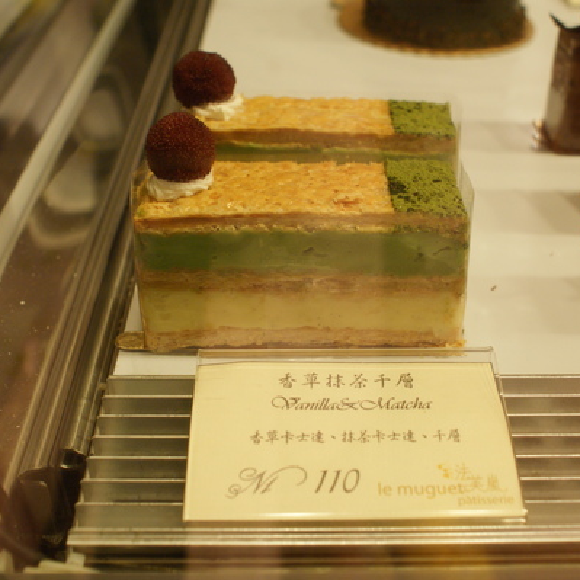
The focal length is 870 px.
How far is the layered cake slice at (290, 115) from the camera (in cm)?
33.3
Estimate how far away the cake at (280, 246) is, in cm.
29.0
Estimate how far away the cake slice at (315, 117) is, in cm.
33.3
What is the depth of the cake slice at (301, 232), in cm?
29.0
